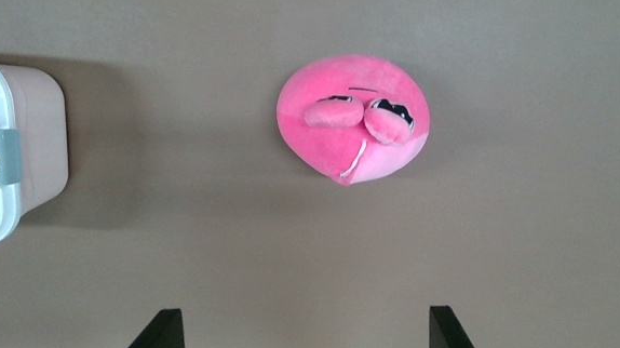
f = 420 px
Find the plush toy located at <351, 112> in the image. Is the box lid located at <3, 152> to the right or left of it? Left
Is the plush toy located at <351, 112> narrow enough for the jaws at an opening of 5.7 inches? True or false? False
